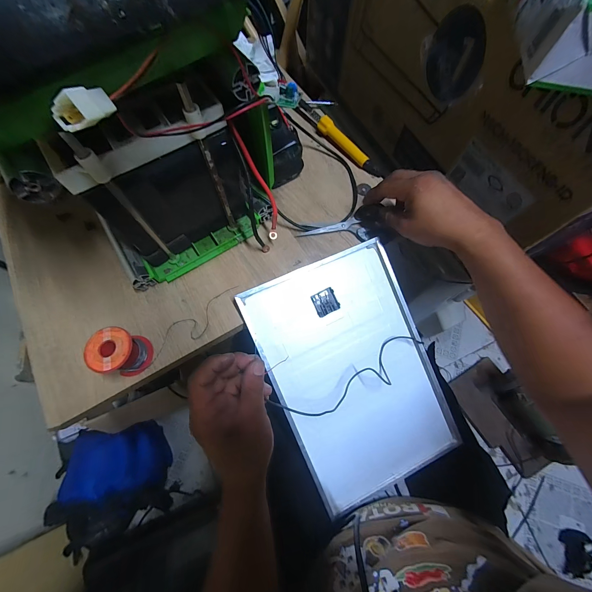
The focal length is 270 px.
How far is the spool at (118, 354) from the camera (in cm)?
33.6
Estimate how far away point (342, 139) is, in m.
0.47
